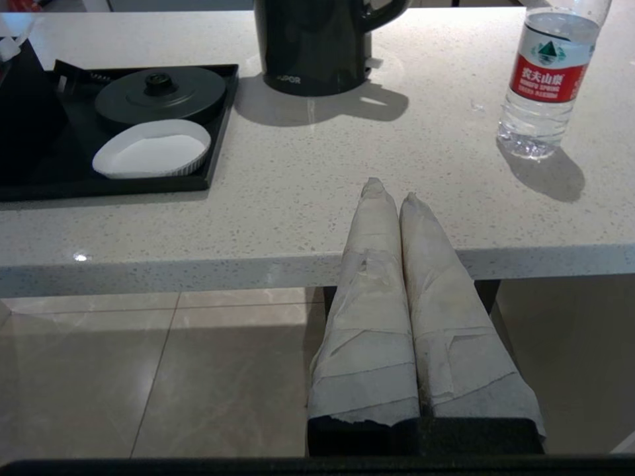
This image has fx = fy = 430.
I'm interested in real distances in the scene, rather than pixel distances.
The spot at pixel 120,21 and the spot at pixel 254,203: distance? Answer: 53.1 cm
How far away from the viewer does the spot at pixel 557,146 sit? Answer: 39.4 cm
Distance of the spot at pixel 512,247 from the lens? Answer: 32.1 cm
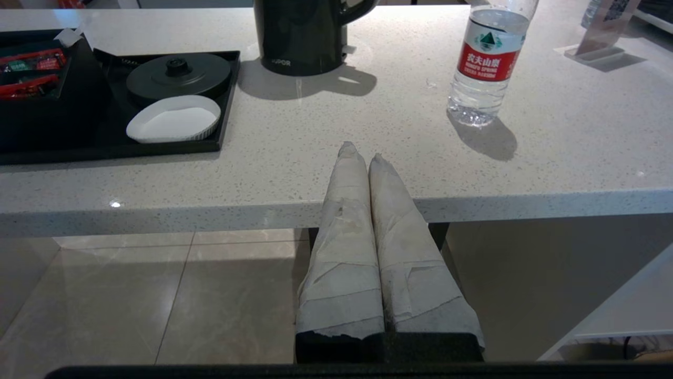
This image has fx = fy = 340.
The spot at pixel 543,209 and the spot at pixel 482,86: distance? Answer: 14.9 cm
How far away from the viewer does the spot at pixel 47,284 sit? Answer: 121.8 cm
Distance of the spot at pixel 543,209 from the lens? Answer: 35.3 cm
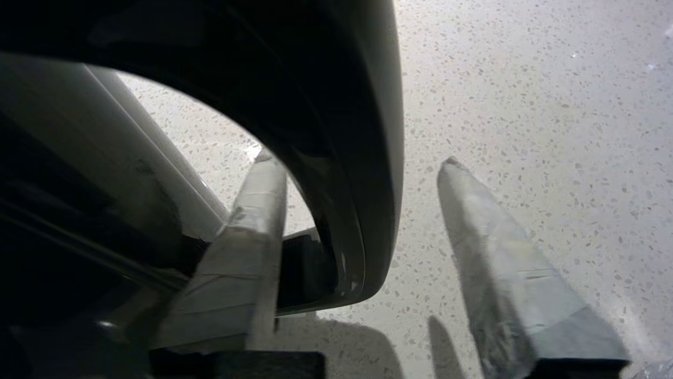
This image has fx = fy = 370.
The spot at pixel 583,157 and the spot at pixel 484,54: distance? Answer: 10.6 cm
How far away from the viewer does the spot at pixel 472,119 sit? Answer: 26.0 cm
Distance of the spot at pixel 484,54 from the lens? Answer: 28.7 cm
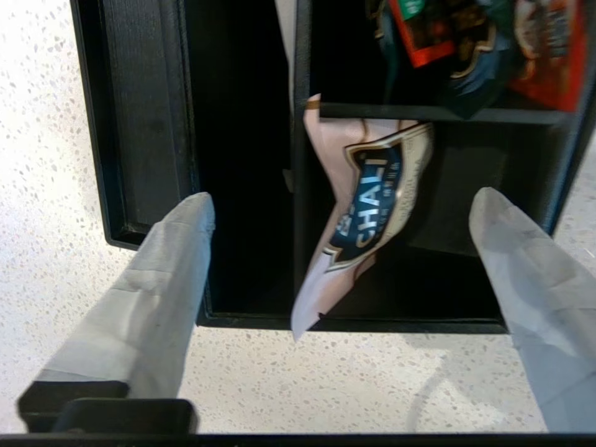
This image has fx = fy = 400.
The spot at pixel 64,186 and the spot at pixel 451,386: distance? Answer: 29.1 cm
How far away from the viewer does the spot at pixel 64,186 sit? Answer: 27.8 cm
Distance of the spot at pixel 449,411 from the lens? Answer: 26.6 cm
